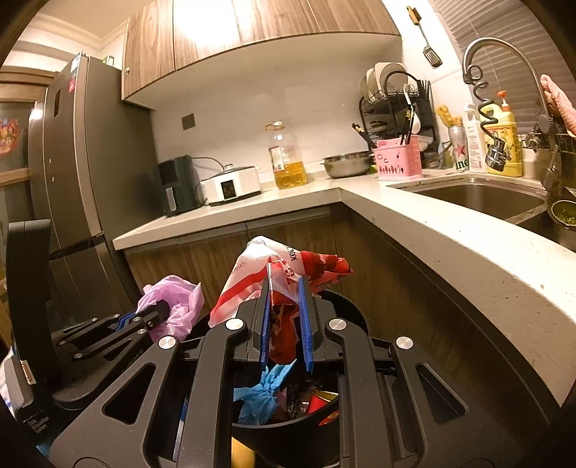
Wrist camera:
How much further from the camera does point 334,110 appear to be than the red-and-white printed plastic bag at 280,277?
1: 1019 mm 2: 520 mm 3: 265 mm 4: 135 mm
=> 1
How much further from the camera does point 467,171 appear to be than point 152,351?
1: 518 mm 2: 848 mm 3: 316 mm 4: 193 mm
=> 1
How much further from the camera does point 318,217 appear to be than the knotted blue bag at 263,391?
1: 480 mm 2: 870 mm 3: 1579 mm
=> 1
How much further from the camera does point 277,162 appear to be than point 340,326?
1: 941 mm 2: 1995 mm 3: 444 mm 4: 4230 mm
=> 1
